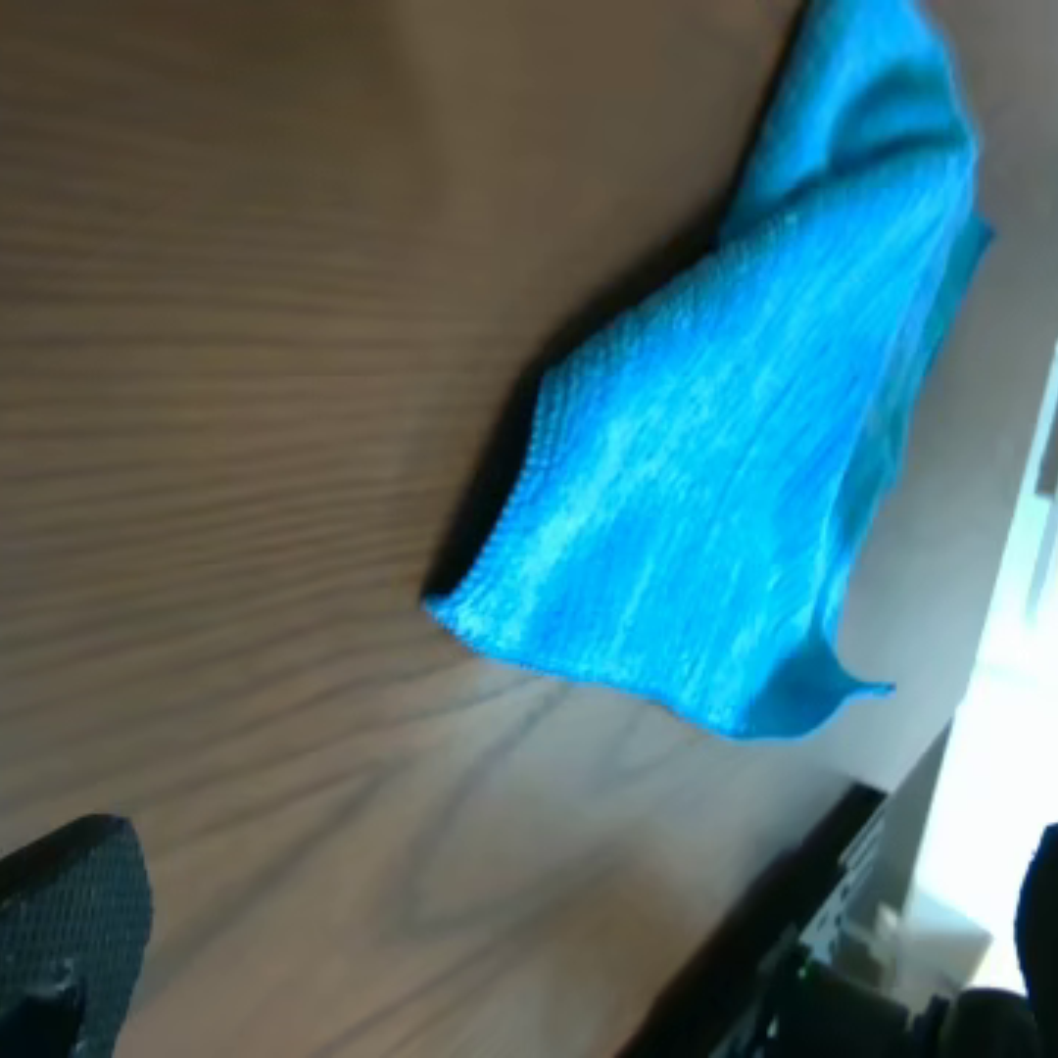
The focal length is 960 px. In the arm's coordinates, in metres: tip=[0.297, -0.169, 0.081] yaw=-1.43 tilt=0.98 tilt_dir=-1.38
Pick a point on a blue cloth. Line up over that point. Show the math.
Blue cloth: pixel (656, 583)
Where the gripper would land: (48, 608)
Offset right in the picture ≈ 0.178 m
Offset up in the picture ≈ -0.068 m (measured parallel to the ground, though from here the point appears above the landing spot)
Picture right, in the arm's axes = (cos(yaw), sin(yaw)) = (cos(-1.43), sin(-1.43)) = (0.140, -0.990)
Picture up, in the arm's axes = (-sin(yaw), cos(yaw)) = (0.990, 0.140)
Move = offset right · picture right + offset up · picture up = 0.178 · (0.140, -0.990) + (-0.068) · (0.990, 0.140) = (-0.042, -0.186) m
New position = tip + move = (0.297, -0.169) + (-0.042, -0.186) = (0.255, -0.355) m
Length of the move = √((-0.042)² + (-0.186)²) = 0.191 m
Lined up before moving (within 0.02 m)? 0.191 ≥ 0.02, so no
